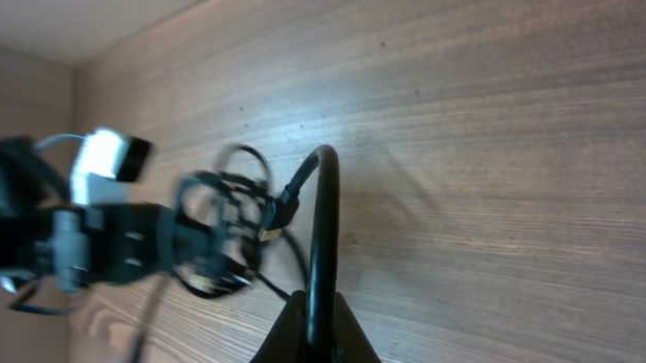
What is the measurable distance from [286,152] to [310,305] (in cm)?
39.8

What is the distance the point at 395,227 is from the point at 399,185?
0.047 meters

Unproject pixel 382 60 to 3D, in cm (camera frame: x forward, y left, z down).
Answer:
(39.2, -6.9, -14.0)

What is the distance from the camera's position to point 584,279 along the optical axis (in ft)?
0.938

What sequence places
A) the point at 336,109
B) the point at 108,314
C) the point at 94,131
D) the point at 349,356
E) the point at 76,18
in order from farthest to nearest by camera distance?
the point at 94,131, the point at 108,314, the point at 76,18, the point at 336,109, the point at 349,356

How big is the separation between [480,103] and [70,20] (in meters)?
0.742

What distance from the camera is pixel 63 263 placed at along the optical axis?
0.812 feet

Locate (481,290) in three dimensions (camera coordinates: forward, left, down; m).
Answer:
(0.328, -0.153, 0.106)

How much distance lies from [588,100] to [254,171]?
15.32 inches

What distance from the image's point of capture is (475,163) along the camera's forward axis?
0.335m

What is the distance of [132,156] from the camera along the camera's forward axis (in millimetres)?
296

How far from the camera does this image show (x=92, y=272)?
260 mm

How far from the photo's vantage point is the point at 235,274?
296mm

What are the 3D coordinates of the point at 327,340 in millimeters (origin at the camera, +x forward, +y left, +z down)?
(70, -1, 33)

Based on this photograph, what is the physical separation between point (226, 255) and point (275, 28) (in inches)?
13.40

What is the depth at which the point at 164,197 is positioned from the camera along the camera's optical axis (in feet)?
2.024

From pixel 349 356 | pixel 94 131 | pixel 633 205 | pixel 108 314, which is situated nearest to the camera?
pixel 349 356

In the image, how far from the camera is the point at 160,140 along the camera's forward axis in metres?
0.629

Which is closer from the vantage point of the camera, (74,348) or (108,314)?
(108,314)

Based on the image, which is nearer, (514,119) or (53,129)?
(514,119)

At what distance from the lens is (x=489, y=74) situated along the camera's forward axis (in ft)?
1.083

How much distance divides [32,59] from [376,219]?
35.26 inches
